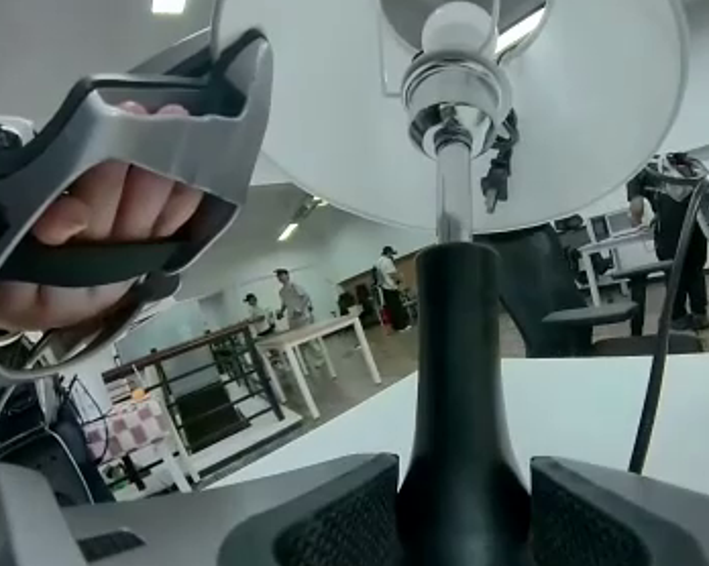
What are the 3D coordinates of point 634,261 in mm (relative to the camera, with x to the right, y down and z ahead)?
(3104, -312, 2546)

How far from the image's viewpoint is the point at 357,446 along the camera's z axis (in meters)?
0.348

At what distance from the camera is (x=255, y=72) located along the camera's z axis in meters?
0.133

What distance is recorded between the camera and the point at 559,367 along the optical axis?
0.344 m

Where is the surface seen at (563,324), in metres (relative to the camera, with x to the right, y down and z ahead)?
(0.506, 0.101, 0.636)

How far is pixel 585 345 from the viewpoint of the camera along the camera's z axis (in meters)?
0.637

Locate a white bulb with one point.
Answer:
(455, 33)

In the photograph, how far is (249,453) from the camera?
243.6 cm

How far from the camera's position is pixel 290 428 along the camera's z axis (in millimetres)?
2609

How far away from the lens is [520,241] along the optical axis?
3.294 ft

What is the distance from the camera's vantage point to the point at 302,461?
1.201 feet

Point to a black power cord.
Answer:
[663,347]

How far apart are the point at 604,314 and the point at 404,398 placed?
1.715ft
